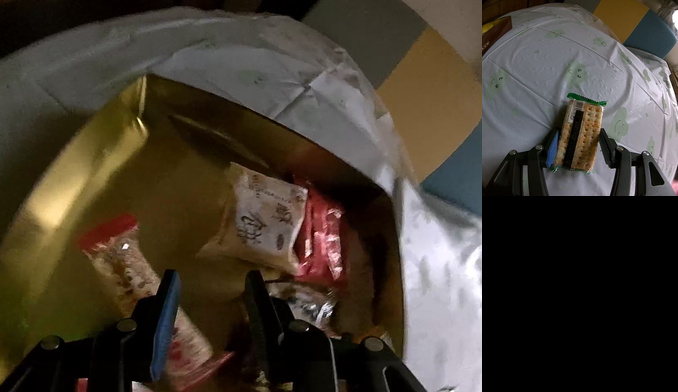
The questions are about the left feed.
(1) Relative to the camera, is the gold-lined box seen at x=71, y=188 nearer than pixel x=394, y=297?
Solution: Yes
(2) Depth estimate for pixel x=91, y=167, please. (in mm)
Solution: 179 millimetres from the camera.
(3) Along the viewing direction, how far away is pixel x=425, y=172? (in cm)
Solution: The camera is 81.9 centimetres from pixel x=425, y=172.
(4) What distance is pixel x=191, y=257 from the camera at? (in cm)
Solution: Looks like 18.0 centimetres.
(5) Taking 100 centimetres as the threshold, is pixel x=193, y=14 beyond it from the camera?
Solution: No
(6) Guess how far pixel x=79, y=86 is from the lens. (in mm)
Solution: Around 223 millimetres.
